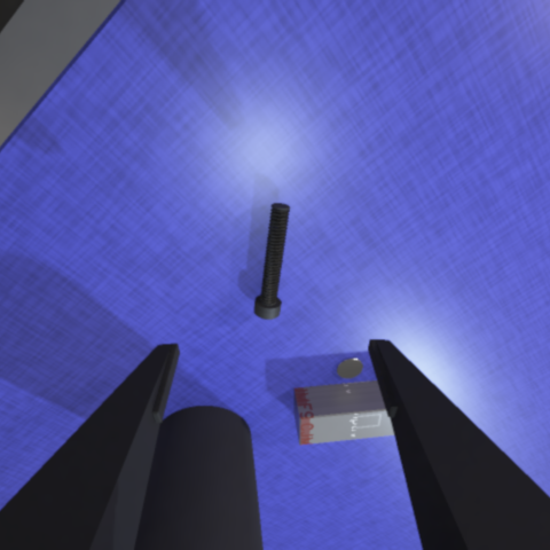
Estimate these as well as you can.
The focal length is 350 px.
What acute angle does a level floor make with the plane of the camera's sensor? 29°
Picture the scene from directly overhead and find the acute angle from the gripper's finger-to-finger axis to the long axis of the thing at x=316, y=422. 1°
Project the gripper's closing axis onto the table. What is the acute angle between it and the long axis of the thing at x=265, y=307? 82°
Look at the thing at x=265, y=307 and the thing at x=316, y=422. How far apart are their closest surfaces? 7.0 cm
